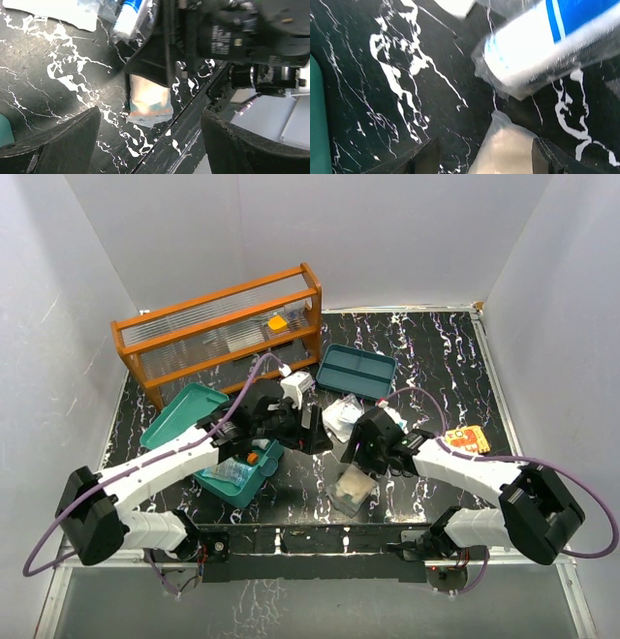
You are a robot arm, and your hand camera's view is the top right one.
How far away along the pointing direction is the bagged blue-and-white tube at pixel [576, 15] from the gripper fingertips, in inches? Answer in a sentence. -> In the pointing direction, the distance still to close between the jaws and the bagged blue-and-white tube at pixel [576, 15] is 0.4 inches.
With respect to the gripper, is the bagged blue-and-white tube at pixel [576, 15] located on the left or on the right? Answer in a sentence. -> In the photo, the bagged blue-and-white tube at pixel [576, 15] is found to the right of the gripper.
